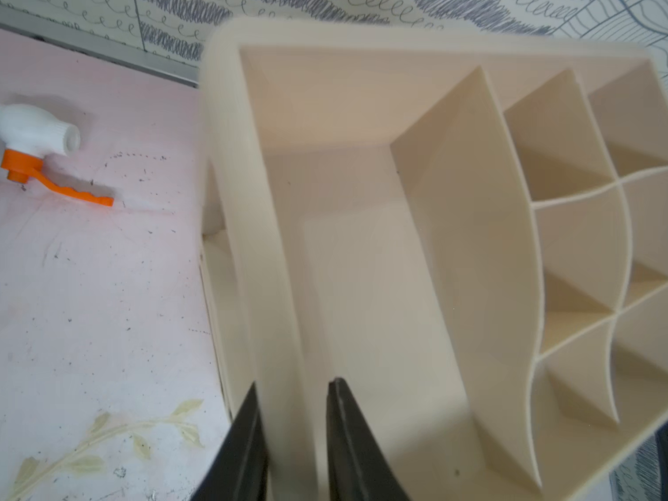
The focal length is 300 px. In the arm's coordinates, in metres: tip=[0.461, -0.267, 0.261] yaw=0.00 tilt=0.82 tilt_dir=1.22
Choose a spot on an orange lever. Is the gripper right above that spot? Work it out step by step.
Orange lever: pixel (23, 167)
Going straight down, the gripper lands at: (220, 346)
Error right in the image ≈ -0.189 m
Error up in the image ≈ 0.151 m
Image right, in the arm's axes = (cos(yaw), sin(yaw)) = (cos(0.00), sin(0.00)) = (1.000, 0.000)
Image up, in the arm's axes = (-sin(yaw), cos(yaw)) = (0.000, 1.000)
Move = error right * image right + error up * image up = -0.189 * (1.000, 0.000) + 0.151 * (0.000, 1.000) = (-0.189, 0.151) m
Target = tip + move = (0.461, -0.267) + (-0.189, 0.151) = (0.272, -0.116) m
Length of the move = sqrt((-0.189)^2 + 0.151^2) = 0.242 m
Lined up (within 0.02 m)? 0.242 >= 0.02, so no
